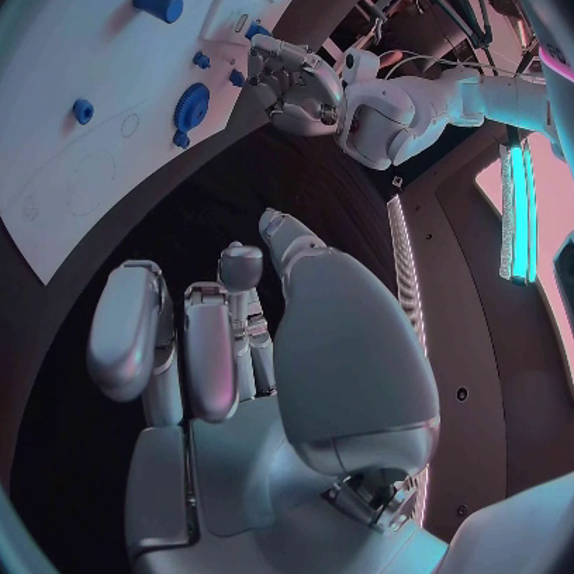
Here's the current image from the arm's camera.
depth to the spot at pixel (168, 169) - 27.9 centimeters.
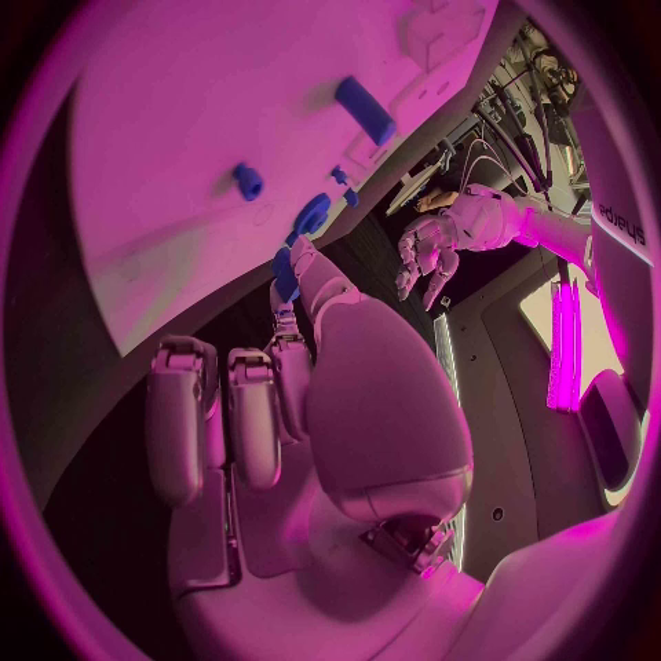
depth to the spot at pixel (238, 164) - 8.4 centimeters.
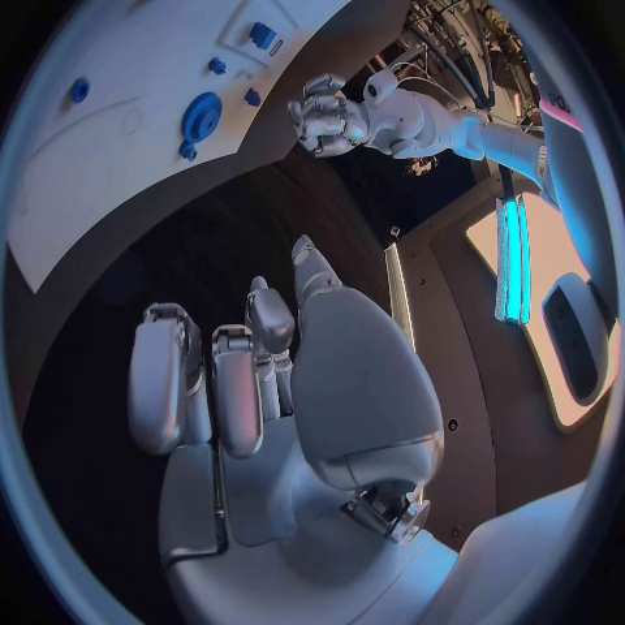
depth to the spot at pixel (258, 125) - 30.0 centimeters.
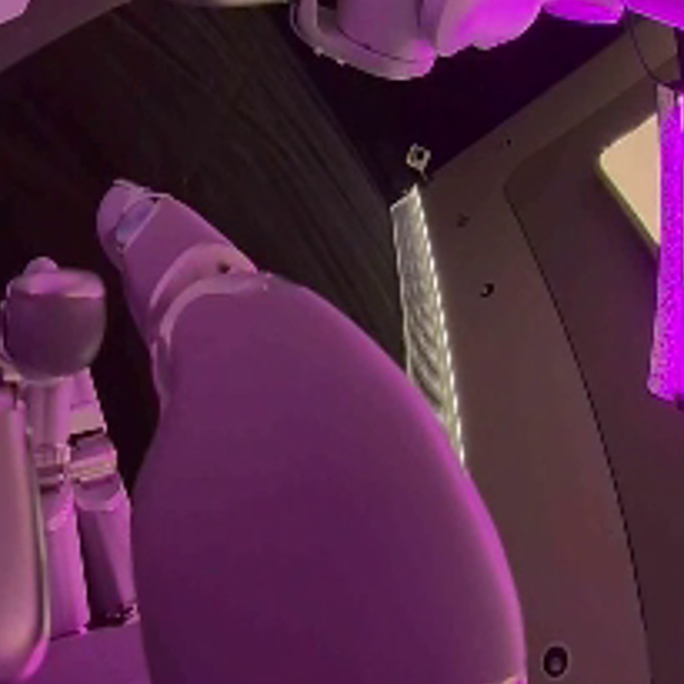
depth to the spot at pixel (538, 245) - 218.4 centimeters.
